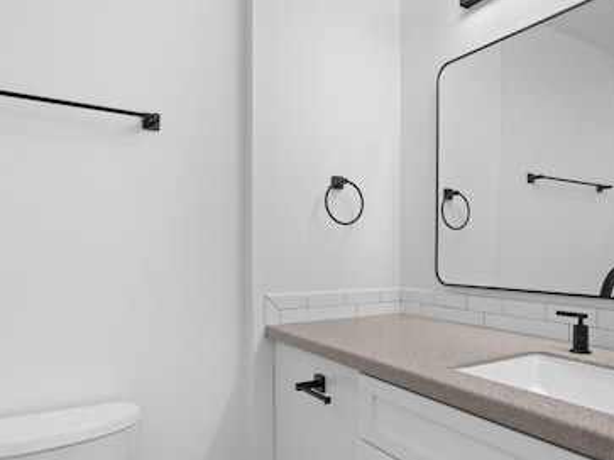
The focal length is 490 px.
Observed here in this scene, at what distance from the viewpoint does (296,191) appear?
1.80 meters

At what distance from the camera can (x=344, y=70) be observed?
1929mm

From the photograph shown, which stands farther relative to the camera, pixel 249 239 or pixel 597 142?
pixel 249 239

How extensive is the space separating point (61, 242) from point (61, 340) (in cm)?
28

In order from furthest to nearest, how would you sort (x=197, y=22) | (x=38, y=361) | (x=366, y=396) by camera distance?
(x=197, y=22) > (x=38, y=361) > (x=366, y=396)

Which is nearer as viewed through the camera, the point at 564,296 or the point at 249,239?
the point at 564,296

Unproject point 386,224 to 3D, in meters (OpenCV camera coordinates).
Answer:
(0.33, -0.02, 2.00)

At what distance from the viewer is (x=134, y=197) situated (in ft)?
5.25

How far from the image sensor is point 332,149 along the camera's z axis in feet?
6.18

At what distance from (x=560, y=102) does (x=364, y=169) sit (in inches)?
30.4

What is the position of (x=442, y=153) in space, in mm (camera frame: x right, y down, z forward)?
(519, -290, 1829)

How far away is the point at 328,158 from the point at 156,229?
0.66 metres

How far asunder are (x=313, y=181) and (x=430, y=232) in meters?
0.49

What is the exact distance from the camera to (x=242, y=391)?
67.8 inches

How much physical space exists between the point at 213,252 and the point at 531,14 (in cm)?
128

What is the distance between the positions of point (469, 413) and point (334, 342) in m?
0.53

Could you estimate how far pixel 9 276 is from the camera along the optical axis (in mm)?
1445

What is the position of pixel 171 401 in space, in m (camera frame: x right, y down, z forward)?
(-0.42, 0.55, 1.62)

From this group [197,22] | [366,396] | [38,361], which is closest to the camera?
[366,396]

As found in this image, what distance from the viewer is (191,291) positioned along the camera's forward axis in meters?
1.67

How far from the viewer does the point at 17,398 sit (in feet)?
4.69

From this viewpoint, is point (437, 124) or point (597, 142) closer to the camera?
point (597, 142)

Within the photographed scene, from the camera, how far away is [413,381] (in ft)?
3.29
